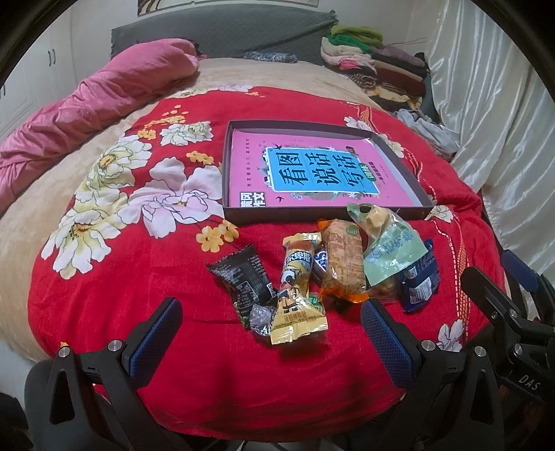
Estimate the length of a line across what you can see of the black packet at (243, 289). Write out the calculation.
True size ~ 3.8 cm
Edge pixels: (230, 296), (268, 278)
Apparent size = sqrt((268 - 230)**2 + (296 - 278)**2) = 42 px
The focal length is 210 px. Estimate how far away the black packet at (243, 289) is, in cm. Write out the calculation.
Distance from the camera = focal length * true size / apparent size = 210 * 3.8 / 42 = 19.0 cm
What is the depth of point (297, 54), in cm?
140.8
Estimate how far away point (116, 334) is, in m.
0.15
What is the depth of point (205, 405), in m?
0.13
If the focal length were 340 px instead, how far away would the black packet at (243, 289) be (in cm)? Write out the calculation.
Distance from the camera = focal length * true size / apparent size = 340 * 3.8 / 42 = 30.8 cm
